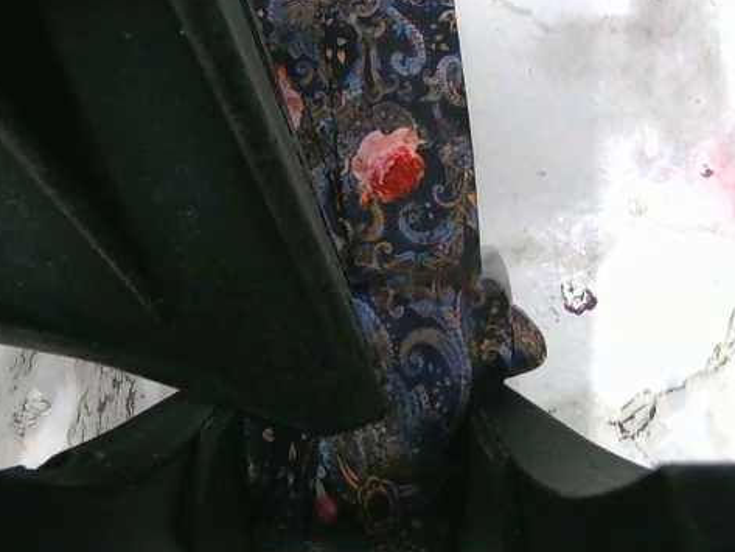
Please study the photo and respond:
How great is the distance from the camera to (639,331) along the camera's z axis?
153mm

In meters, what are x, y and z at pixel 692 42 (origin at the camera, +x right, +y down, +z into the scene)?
(0.090, -0.064, 0.163)

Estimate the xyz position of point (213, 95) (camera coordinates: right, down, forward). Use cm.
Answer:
(-1.5, -1.8, 6.1)

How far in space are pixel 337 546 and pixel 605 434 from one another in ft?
0.250

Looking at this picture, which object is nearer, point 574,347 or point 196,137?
point 196,137

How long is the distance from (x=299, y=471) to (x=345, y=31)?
0.362ft

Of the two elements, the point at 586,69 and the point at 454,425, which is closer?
the point at 454,425

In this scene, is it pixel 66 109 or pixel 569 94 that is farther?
pixel 569 94

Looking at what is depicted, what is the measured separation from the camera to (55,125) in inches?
2.45

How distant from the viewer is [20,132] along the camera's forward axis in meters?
0.062

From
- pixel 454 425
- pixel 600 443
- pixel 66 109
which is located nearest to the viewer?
pixel 66 109

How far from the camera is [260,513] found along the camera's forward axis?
3.91 inches

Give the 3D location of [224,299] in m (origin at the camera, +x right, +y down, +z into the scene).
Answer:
(-0.018, 0.003, 0.076)

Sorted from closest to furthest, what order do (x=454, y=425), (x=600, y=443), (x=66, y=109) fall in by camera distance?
(x=66, y=109), (x=454, y=425), (x=600, y=443)

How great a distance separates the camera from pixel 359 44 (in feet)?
0.520

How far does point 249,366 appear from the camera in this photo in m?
0.081

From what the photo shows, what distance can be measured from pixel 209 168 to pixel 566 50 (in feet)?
0.429

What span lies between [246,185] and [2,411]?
0.126m

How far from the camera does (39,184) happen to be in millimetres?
65

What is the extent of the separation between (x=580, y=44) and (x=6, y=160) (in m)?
0.148

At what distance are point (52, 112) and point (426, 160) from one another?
0.105m

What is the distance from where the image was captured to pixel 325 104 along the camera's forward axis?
0.157 m

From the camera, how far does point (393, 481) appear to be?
4.28 inches
